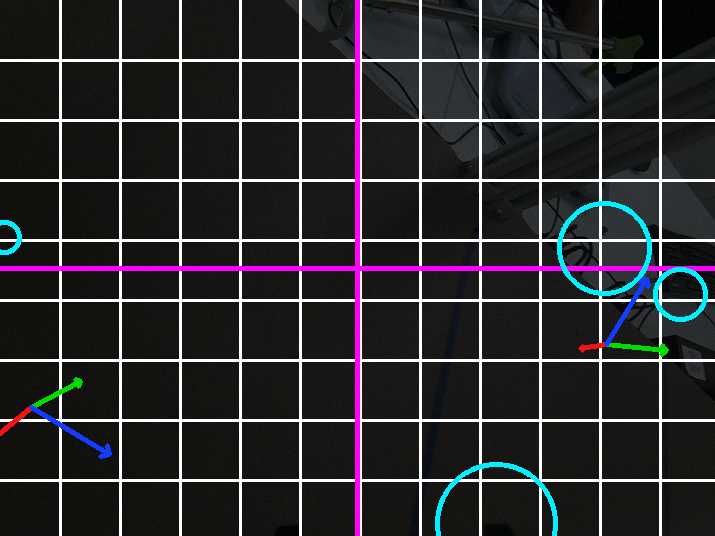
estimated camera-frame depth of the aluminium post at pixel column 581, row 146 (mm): 424
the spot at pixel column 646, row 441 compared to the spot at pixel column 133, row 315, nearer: spot at pixel column 133, row 315
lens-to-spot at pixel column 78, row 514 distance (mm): 239
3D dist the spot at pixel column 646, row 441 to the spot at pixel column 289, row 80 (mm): 566
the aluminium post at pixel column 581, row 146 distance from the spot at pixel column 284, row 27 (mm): 257
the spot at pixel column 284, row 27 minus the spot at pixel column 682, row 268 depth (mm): -690
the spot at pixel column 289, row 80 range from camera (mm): 397
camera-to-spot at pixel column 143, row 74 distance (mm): 320
